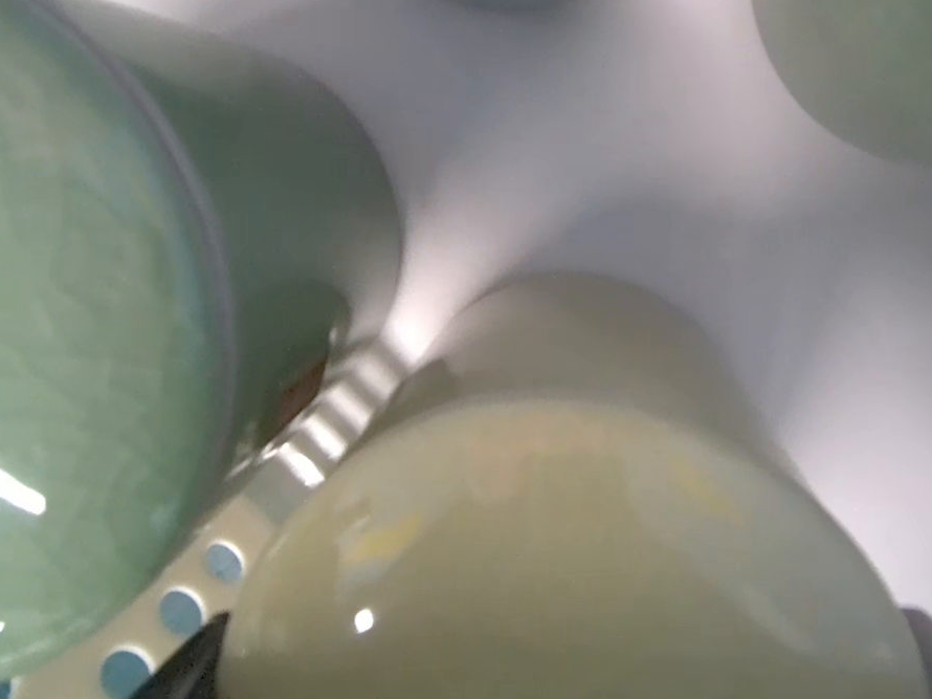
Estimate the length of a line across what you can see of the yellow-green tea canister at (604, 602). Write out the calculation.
Actual span ≈ 6.8 cm
Endpoints: (236, 602), (894, 602)
Span in the image = 894 - 236 = 658 px
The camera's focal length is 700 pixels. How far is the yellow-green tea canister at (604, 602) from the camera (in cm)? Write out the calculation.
Depth = focal length · actual span / span in the image = 700 · 6.8 / 658 = 7.2 cm
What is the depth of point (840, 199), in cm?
15.0
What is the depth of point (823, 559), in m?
0.07
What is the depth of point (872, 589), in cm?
7.1
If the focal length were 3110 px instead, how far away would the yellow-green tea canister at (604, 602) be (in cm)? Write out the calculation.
Depth = focal length · actual span / span in the image = 3110 · 6.8 / 658 = 32.1 cm
